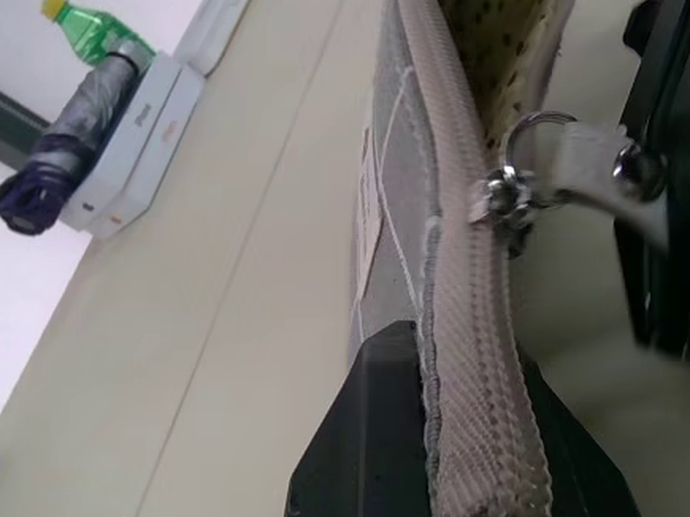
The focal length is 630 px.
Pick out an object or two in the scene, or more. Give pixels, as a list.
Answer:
- grid pouch (416, 159)

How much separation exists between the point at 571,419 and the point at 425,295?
0.069ft

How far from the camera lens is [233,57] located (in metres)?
0.612

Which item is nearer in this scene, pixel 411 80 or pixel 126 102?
pixel 411 80

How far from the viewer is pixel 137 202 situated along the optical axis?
0.554m

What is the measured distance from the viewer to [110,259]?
0.568m

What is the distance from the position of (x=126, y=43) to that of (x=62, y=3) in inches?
3.19

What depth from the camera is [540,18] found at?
0.122m

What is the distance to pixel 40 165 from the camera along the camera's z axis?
54.8 centimetres

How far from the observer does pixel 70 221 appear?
22.67 inches

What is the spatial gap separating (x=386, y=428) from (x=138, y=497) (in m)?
0.267

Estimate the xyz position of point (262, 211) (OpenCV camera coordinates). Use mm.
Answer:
(-46, -25, 355)

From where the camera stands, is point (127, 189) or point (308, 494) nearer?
point (308, 494)

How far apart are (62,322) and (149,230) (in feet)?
0.458

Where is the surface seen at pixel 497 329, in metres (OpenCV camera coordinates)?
(0.016, 0.007, 0.065)

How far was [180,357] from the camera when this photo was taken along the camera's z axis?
34.0cm

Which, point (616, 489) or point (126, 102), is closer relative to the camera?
point (616, 489)

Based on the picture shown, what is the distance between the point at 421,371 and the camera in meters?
0.071
